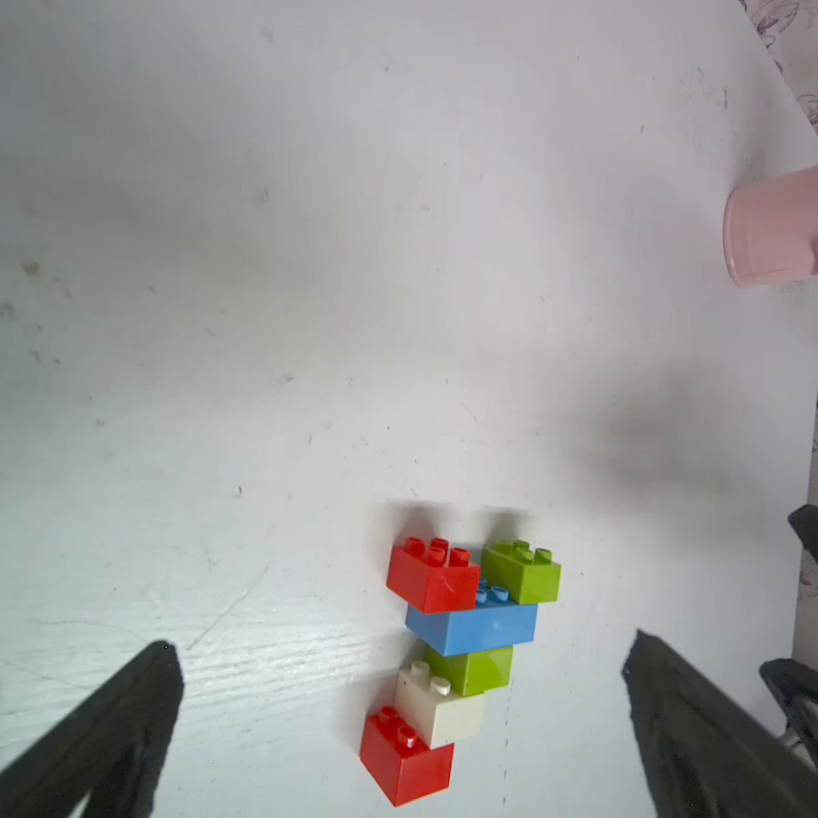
Prompt: does the gripper need to shift left to line up with the lime-green brick at [521, 569]
(yes/no)
Response: no

Prompt: gap between jaw tips and the blue brick at [499, 623]? A rough figure will do.
Response: 15 cm

Prompt: Determine if the end effector, advanced 20 cm along its pointing direction, would still be short of the lime-green brick at [521, 569]. (yes/no)
Response: no

